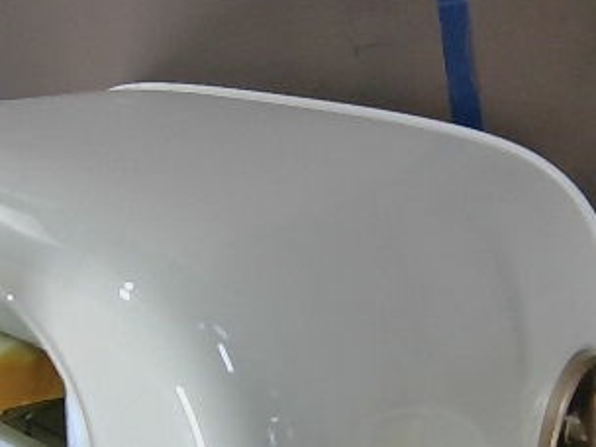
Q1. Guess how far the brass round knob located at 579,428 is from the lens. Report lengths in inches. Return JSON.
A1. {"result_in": 9.1}

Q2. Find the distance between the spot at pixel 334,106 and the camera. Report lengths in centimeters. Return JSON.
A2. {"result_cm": 31.0}

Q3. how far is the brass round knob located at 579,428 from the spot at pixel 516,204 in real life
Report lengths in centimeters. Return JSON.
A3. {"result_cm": 6.0}

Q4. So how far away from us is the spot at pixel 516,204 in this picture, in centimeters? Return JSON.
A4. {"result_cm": 23.7}

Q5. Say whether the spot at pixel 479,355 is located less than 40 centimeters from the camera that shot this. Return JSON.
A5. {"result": true}

